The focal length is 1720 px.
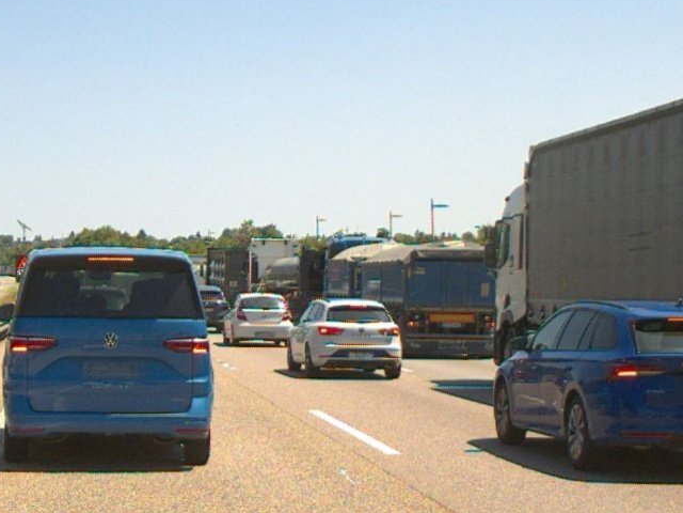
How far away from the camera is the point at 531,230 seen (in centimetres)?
3030

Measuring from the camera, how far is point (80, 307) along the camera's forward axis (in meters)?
14.4

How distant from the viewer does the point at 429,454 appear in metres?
17.2

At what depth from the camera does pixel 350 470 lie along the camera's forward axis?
50.7ft

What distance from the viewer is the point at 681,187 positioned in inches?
902

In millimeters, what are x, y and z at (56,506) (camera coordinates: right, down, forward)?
(-2093, 1745, 12498)

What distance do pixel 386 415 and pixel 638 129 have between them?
213 inches

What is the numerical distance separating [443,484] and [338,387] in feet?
48.9

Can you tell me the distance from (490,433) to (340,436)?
1.85 m

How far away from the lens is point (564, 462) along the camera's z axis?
1655cm

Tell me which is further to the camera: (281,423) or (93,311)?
(281,423)

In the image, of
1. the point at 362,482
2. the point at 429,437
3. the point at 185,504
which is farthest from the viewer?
the point at 429,437

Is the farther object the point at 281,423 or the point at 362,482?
the point at 281,423

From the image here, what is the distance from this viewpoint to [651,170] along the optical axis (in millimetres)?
24153

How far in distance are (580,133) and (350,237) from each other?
29.8m

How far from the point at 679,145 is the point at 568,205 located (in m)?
4.94

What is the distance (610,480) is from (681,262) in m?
8.35

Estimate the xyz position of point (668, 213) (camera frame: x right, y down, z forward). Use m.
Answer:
(4.27, -0.54, 23.48)

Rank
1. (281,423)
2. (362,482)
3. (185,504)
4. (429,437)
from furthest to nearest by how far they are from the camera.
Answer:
(281,423)
(429,437)
(362,482)
(185,504)

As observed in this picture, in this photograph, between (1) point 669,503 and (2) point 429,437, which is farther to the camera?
(2) point 429,437

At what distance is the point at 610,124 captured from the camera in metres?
25.9

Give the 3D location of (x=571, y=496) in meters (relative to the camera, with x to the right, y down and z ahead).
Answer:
(1.77, 1.78, 13.71)

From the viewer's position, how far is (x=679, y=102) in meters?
23.0
